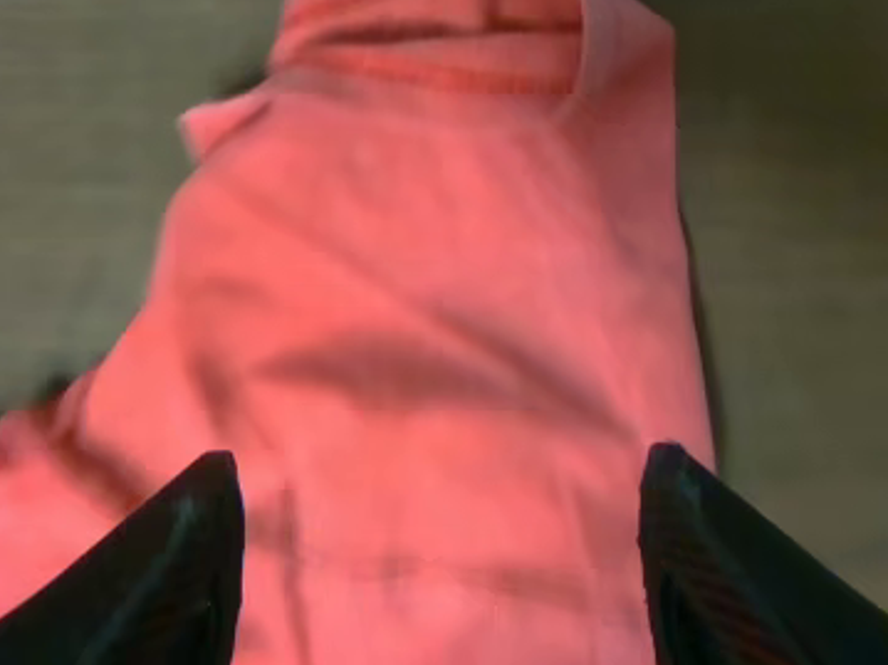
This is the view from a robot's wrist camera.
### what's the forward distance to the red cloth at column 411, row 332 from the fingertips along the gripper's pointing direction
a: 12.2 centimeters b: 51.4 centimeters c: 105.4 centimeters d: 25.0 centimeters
a: 12.2 centimeters

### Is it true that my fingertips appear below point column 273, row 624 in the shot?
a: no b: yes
a: no

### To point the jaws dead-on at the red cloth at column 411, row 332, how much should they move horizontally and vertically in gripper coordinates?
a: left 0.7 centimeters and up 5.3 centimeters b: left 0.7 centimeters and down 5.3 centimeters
b: left 0.7 centimeters and down 5.3 centimeters

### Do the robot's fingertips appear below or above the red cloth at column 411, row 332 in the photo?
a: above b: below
b: below

